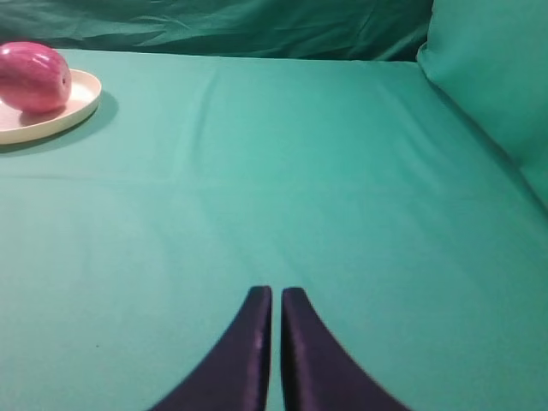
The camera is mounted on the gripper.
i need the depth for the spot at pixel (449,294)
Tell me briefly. Looking through the camera, the spot at pixel (449,294) is about 29.4 centimeters away.
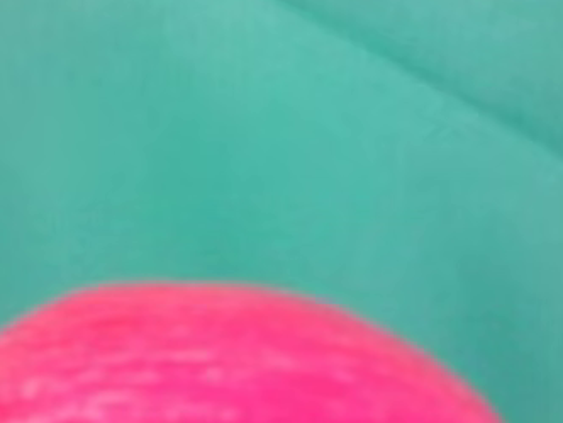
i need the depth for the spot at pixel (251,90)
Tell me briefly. Looking through the camera, the spot at pixel (251,90) is about 16.2 centimeters away.
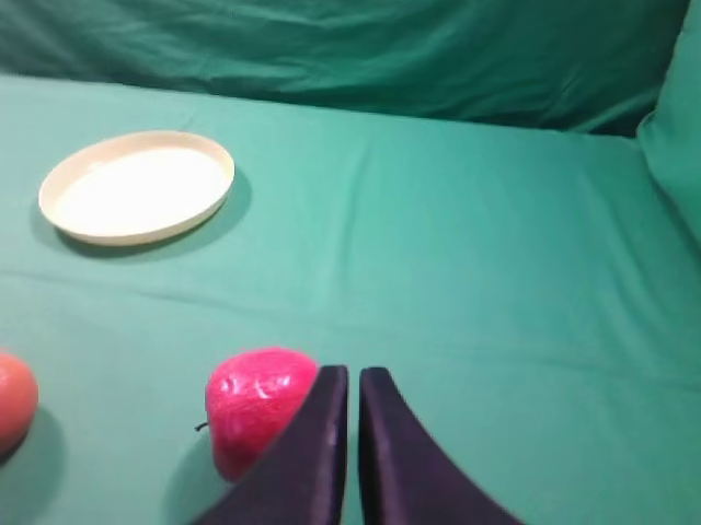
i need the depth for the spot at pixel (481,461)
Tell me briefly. Looking through the camera, the spot at pixel (481,461) is about 34.3 centimeters away.
